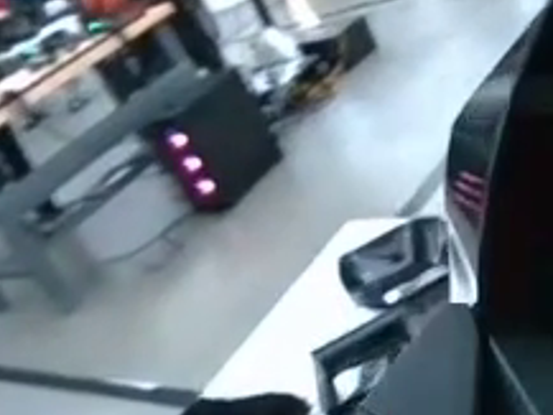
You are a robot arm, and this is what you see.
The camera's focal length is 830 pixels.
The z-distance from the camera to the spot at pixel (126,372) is 285.7 centimeters.
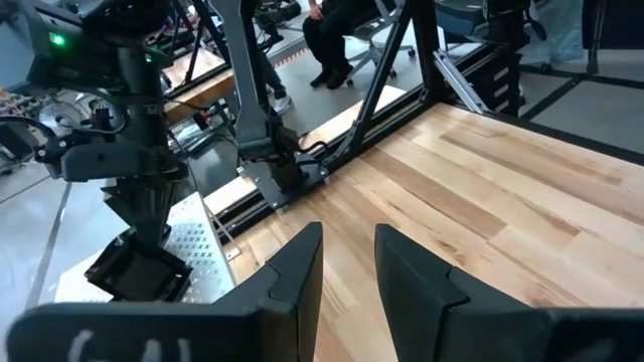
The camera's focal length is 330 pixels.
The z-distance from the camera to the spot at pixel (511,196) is 46.2 centimeters.
